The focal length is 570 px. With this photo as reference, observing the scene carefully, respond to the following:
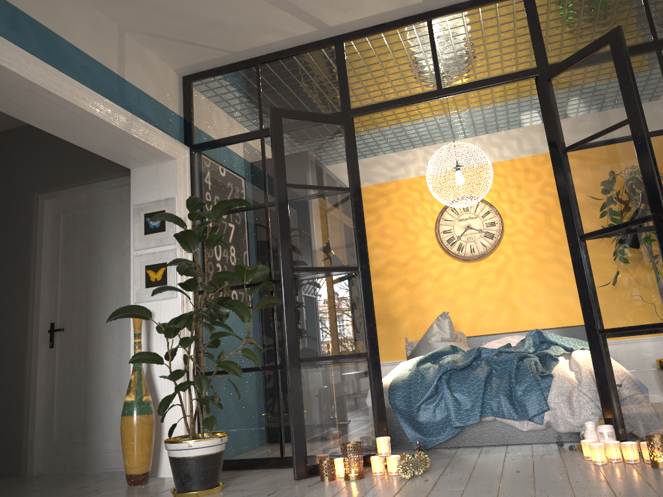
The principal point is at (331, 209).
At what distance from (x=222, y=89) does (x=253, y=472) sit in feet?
9.19

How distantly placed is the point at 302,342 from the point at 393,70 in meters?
2.01

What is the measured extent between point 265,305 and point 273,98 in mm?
1596

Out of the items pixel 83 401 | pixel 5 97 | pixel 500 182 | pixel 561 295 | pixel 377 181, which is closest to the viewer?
pixel 5 97

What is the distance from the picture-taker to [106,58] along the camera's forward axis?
3761 mm

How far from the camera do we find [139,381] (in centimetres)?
375

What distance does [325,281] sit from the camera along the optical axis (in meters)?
3.67

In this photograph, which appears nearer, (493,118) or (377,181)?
(493,118)

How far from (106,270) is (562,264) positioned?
4.44 m

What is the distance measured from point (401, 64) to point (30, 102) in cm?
241

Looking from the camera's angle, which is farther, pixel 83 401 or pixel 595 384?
pixel 83 401

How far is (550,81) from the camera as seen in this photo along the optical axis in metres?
3.68

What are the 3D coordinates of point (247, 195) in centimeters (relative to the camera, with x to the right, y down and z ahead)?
(-63, -10, 426)

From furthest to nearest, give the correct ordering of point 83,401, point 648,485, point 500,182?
1. point 500,182
2. point 83,401
3. point 648,485

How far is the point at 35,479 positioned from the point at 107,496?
4.30 feet

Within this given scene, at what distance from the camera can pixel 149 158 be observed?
4290 millimetres

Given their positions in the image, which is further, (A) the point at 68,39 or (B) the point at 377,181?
(B) the point at 377,181

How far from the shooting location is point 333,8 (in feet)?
13.1

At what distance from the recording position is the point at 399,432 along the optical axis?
158 inches

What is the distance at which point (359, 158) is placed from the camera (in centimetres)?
687

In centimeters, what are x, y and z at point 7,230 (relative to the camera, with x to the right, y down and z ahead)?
(-286, 18, 505)

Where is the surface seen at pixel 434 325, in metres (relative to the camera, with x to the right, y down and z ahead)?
(0.97, 1.09, 5.36)

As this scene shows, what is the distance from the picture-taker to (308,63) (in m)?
4.35
